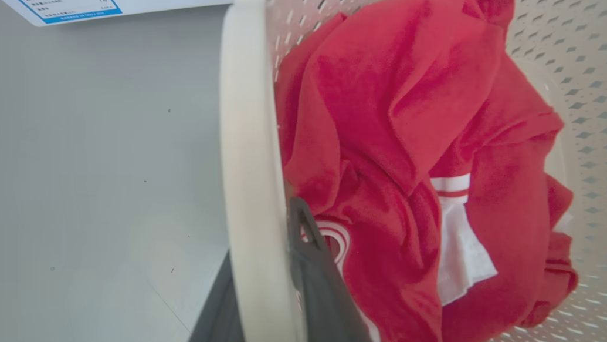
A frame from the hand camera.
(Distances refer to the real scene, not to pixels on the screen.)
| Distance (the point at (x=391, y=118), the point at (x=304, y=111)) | 4.2 centimeters. |
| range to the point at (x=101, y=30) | 23.1 centimeters. |
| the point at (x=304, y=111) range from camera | 13.3 centimeters. |
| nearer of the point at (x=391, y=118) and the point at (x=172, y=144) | The point at (x=391, y=118). |
